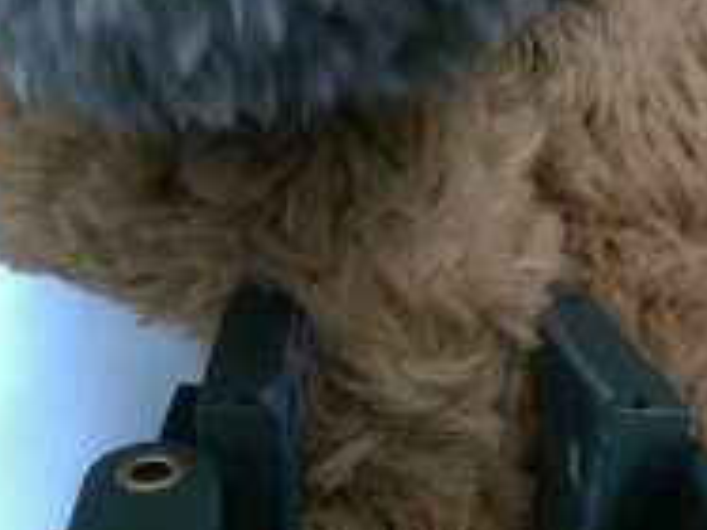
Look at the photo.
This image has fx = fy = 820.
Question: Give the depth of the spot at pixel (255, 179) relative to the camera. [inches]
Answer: 3.8 inches

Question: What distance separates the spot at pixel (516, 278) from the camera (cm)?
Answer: 9.5 centimetres

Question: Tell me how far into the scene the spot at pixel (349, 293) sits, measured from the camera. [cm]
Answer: 9.4 centimetres

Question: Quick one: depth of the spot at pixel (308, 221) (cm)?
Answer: 9.6 centimetres

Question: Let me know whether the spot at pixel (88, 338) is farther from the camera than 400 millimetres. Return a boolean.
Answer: false

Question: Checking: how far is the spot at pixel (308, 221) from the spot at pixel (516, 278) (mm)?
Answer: 25 millimetres

